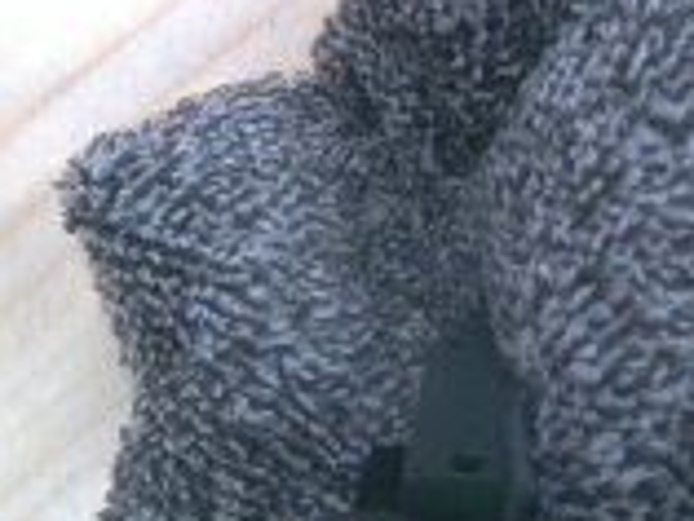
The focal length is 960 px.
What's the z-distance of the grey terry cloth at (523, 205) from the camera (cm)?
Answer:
around 8.5 cm
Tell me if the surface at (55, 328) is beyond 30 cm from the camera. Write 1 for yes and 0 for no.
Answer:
0
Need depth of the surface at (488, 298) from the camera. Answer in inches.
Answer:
around 3.5 in
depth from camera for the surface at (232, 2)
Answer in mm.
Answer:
around 154 mm
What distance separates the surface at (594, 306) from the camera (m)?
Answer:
around 0.078 m
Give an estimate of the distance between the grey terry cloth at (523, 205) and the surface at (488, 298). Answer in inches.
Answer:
around 0.4 in
